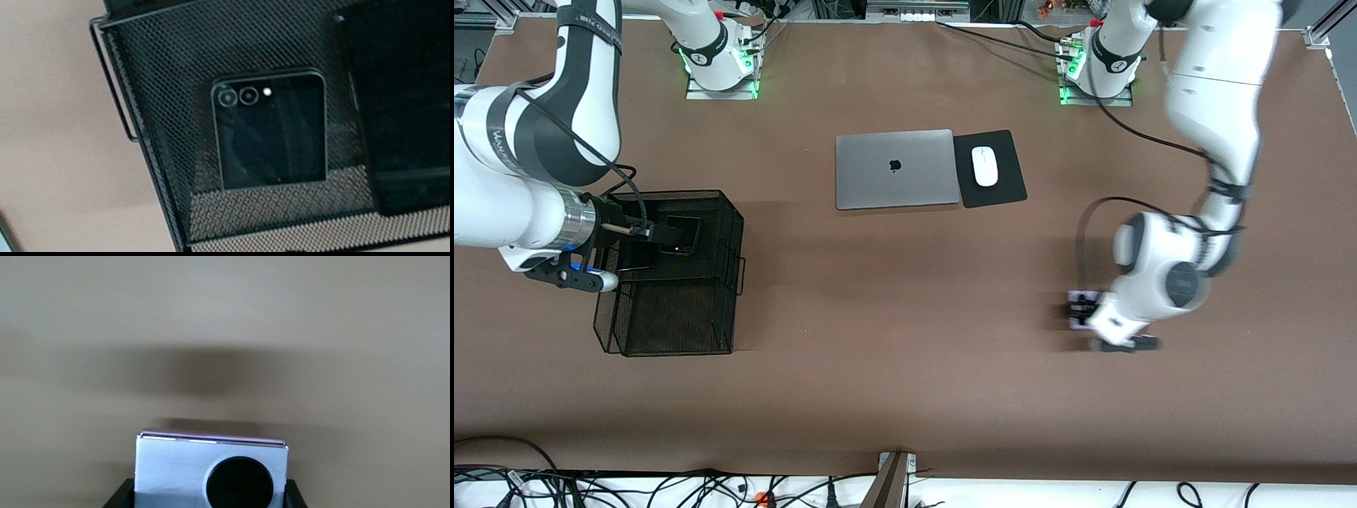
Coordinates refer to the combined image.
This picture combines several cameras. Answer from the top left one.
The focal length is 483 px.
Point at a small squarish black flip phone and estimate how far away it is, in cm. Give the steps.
Location: (271, 129)
Edges: (217, 135), (323, 125)
Apparent span = sqrt((323 - 217)^2 + (135 - 125)^2) = 106 px
True span: about 6.9 cm
Depth = focal length * true span / apparent span = 483 * 6.9 / 106 = 31.4 cm
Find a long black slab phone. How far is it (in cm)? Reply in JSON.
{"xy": [412, 98], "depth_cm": 30.0}
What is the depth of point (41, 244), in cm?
54.8
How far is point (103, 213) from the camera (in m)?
0.524
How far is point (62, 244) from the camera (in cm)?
54.7
